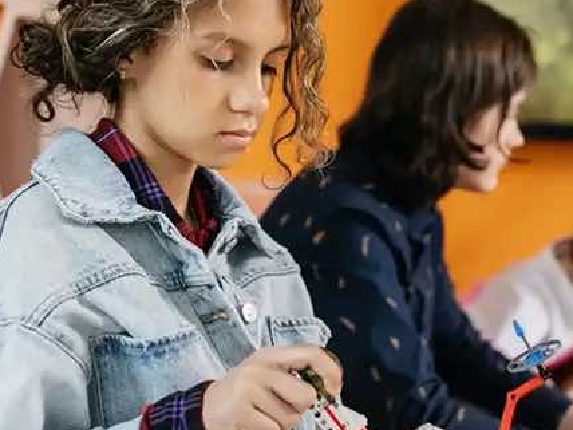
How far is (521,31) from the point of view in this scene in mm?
1532

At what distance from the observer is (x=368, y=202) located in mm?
1429

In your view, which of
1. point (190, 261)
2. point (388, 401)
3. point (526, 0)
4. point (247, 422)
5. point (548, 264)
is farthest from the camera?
point (526, 0)

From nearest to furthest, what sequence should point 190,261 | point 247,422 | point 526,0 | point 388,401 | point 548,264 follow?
point 247,422
point 190,261
point 388,401
point 548,264
point 526,0

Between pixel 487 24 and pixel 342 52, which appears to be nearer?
pixel 487 24

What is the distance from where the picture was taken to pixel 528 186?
295cm

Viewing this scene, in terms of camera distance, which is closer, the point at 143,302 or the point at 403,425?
the point at 143,302

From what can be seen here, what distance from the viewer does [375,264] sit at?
139 cm

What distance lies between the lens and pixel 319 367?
80 centimetres

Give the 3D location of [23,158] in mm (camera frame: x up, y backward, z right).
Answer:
(106, -2571, -503)

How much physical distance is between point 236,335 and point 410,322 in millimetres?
474

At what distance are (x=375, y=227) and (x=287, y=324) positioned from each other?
0.39 metres

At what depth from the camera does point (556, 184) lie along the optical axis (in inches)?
116

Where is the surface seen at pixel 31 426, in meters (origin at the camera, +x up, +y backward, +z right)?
(-0.13, -0.83, -0.16)

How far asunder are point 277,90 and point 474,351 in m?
1.49

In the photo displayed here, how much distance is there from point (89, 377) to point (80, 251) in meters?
0.09

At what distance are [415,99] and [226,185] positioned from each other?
1.50 ft

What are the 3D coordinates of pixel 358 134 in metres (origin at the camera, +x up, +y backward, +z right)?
(0.09, -1.50, 0.08)

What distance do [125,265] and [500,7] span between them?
6.91 ft

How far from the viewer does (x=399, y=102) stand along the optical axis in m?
1.48

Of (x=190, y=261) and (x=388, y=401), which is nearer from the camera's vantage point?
(x=190, y=261)

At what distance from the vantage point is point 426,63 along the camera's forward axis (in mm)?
1469

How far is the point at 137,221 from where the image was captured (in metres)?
0.93
